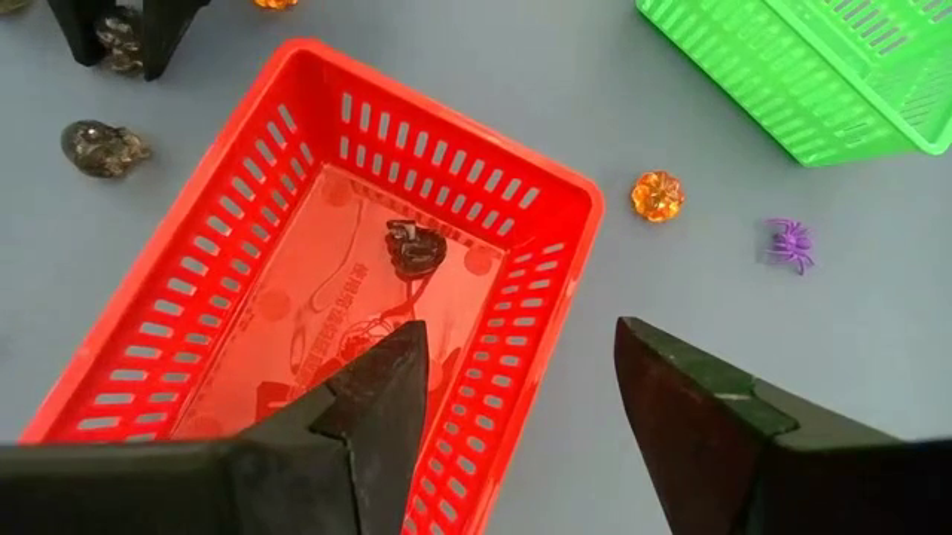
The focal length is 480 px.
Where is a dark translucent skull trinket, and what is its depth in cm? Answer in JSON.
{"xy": [104, 149], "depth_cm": 17.1}
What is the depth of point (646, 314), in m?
0.217
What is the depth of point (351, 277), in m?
0.190
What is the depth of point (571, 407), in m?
0.201
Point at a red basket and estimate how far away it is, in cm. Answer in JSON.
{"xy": [262, 292], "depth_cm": 18.2}
